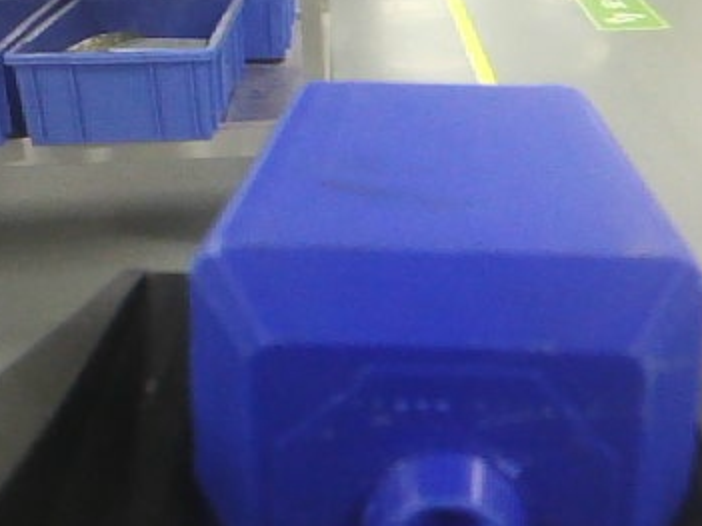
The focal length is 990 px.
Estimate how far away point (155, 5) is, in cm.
200.0
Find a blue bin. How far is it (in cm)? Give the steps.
Pixel: (103, 95)
Edges: (13, 68), (241, 68)
Apparent size = 241 - 13 = 228 px
Actual size ~ 38.4 cm
Distance = focal length * actual size / apparent size = 990 * 38.4 / 228 = 166.7 cm
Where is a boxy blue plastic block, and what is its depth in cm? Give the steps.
Pixel: (449, 305)
Edges: (193, 372), (701, 372)
Apparent size = 701 - 193 = 508 px
Actual size ~ 4.2 cm
Distance = focal length * actual size / apparent size = 990 * 4.2 / 508 = 8.2 cm
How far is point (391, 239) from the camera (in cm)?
8.1
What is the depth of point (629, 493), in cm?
7.8
